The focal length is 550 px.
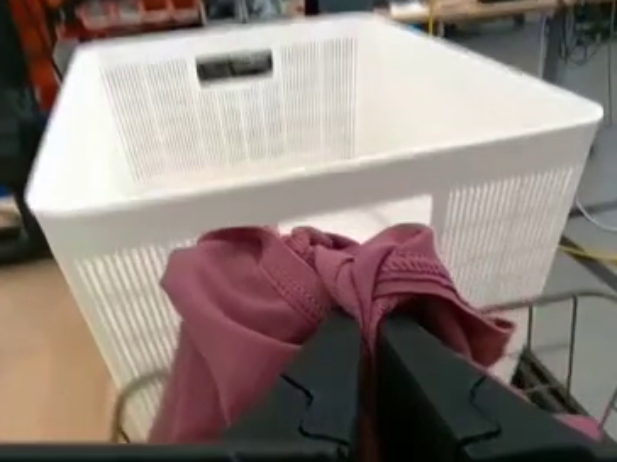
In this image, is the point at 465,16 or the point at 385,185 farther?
the point at 465,16

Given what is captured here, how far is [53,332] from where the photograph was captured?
496 millimetres

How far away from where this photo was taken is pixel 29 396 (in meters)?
0.428

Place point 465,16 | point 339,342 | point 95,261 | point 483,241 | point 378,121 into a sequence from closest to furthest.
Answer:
point 339,342 → point 95,261 → point 483,241 → point 378,121 → point 465,16

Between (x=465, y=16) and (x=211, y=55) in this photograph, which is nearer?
(x=211, y=55)

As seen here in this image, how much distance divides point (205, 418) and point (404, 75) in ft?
1.385

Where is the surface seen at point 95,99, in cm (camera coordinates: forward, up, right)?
(46.6, 11.3, -18.2)

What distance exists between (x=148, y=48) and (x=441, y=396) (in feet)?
1.732

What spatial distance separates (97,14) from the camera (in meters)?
1.988

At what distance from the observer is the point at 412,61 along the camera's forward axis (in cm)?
47.1

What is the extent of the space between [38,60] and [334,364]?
2.283 metres

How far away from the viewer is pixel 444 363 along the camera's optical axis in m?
0.078

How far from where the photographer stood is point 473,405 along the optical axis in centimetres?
6.5

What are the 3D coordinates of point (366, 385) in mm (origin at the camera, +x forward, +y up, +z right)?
(89, -25, 10)

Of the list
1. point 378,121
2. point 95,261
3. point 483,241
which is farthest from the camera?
point 378,121

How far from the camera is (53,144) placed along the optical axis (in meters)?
0.289

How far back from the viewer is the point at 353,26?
57.1 centimetres

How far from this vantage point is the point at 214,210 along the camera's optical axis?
0.239 metres

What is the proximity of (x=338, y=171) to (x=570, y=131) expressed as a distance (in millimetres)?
118

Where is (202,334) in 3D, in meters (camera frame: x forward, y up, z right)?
(0.118, -0.022, -0.023)

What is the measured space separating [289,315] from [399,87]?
420 millimetres

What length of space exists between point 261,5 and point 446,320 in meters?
2.204

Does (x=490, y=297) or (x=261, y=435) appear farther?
(x=490, y=297)
